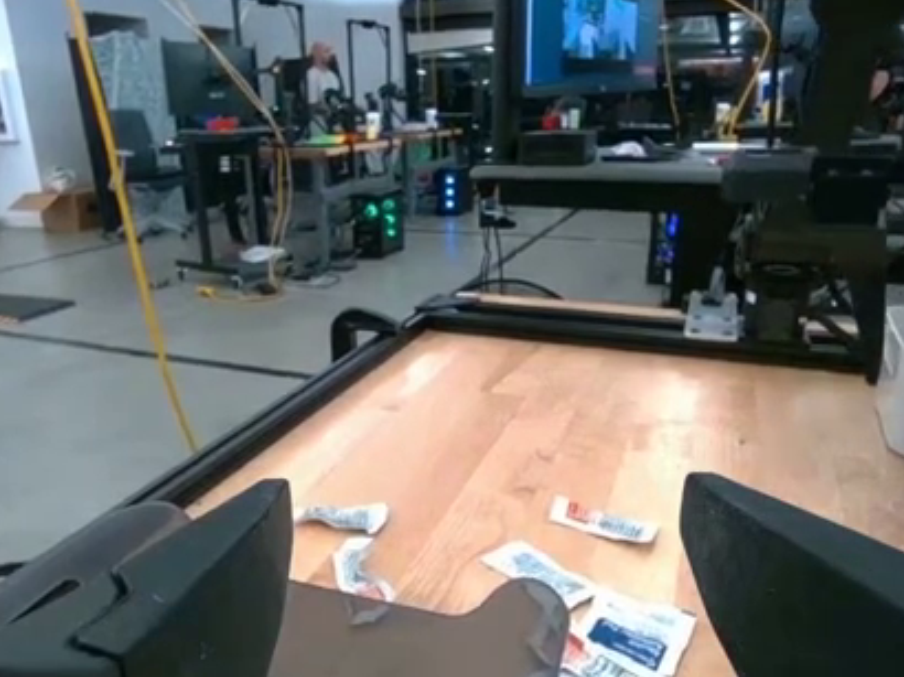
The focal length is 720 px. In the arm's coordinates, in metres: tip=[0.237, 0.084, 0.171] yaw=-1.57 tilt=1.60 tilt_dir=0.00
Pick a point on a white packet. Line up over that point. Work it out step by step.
White packet: pixel (514, 559)
Where the gripper would land: below the image
Error right in the image ~ 0.041 m
Error up in the image ~ 0.250 m
Image right, in the arm's axes = (cos(yaw), sin(yaw)) = (cos(-1.57), sin(-1.57)) = (0.001, -1.000)
Image up, in the arm's axes = (-sin(yaw), cos(yaw)) = (1.000, 0.001)
Move = error right * image right + error up * image up = 0.041 * (0.001, -1.000) + 0.250 * (1.000, 0.001) = (0.250, -0.041) m
Target = tip + move = (0.237, 0.084) + (0.250, -0.041) = (0.487, 0.043) m
Length of the move = sqrt(0.250**2 + (-0.041)**2) = 0.253 m
Lined up before the move (within 0.02 m)? 0.253 >= 0.02, so no
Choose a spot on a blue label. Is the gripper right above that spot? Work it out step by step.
Blue label: pixel (633, 645)
Where the gripper would land: below the image
Error right in the image ~ 0.087 m
Error up in the image ~ 0.177 m
Image right, in the arm's axes = (cos(yaw), sin(yaw)) = (cos(-1.57), sin(-1.57)) = (0.001, -1.000)
Image up, in the arm's axes = (-sin(yaw), cos(yaw)) = (1.000, 0.001)
Move = error right * image right + error up * image up = 0.087 * (0.001, -1.000) + 0.177 * (1.000, 0.001) = (0.177, -0.087) m
Target = tip + move = (0.237, 0.084) + (0.177, -0.087) = (0.414, -0.003) m
Length of the move = sqrt(0.177**2 + (-0.087)**2) = 0.197 m
Lined up (within 0.02 m)? 0.197 >= 0.02, so no
